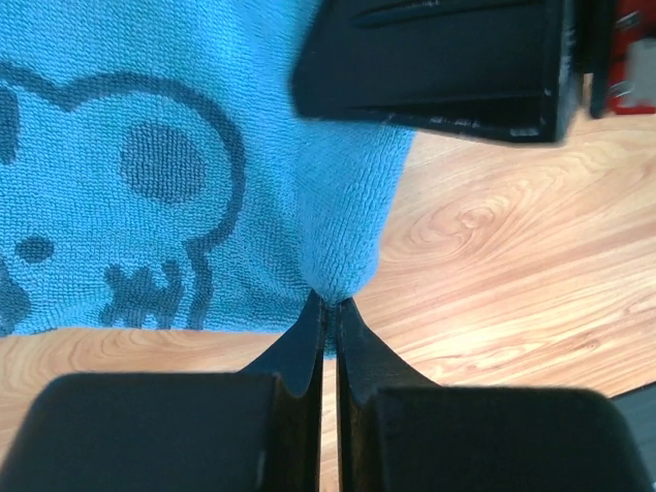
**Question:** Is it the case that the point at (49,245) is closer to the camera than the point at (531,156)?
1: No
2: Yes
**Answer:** 2

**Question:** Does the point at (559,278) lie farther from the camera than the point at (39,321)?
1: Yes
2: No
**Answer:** 1

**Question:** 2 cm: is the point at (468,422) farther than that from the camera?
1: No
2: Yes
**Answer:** 2

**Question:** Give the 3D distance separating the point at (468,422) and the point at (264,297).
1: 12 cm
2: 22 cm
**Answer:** 1

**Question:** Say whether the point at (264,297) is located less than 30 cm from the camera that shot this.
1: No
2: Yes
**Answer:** 2

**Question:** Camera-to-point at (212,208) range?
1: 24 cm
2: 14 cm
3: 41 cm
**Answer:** 2

